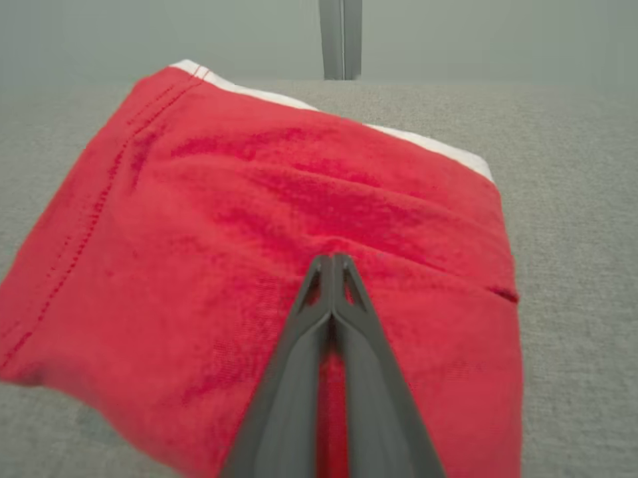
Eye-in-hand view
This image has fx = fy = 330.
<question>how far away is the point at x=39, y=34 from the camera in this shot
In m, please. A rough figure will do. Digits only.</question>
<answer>0.56</answer>
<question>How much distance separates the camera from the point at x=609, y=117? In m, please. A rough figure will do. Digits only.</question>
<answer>0.23</answer>
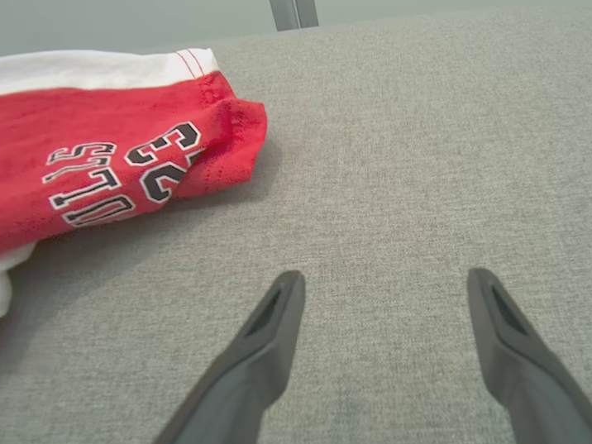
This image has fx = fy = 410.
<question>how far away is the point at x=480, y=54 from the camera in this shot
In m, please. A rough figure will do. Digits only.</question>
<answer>0.27</answer>
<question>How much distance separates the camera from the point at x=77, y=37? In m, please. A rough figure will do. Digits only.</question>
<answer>0.69</answer>
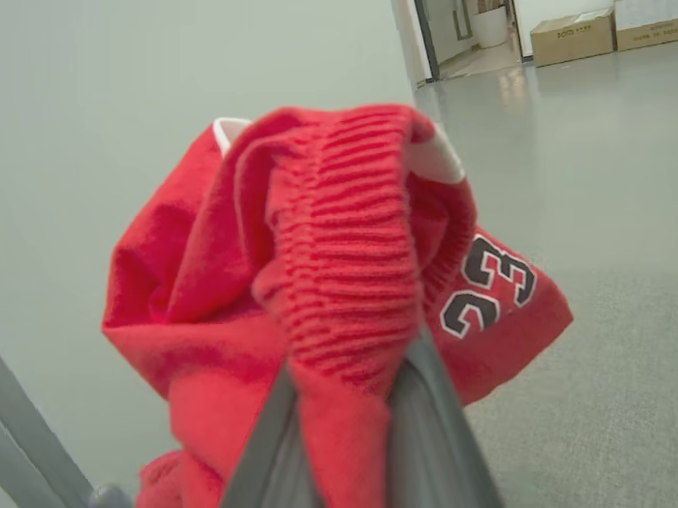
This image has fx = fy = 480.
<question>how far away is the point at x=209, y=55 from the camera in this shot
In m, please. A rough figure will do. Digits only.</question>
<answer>0.61</answer>
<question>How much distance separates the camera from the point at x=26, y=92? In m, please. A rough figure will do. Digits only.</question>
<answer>0.46</answer>
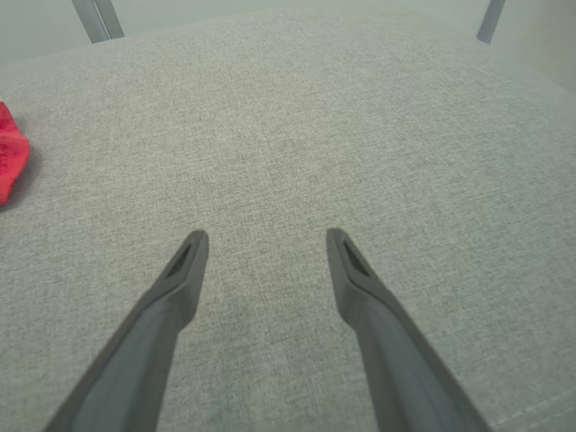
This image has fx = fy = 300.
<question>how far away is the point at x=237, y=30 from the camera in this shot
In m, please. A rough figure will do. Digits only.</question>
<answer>0.30</answer>
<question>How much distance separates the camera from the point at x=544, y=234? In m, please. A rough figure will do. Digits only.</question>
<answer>0.16</answer>
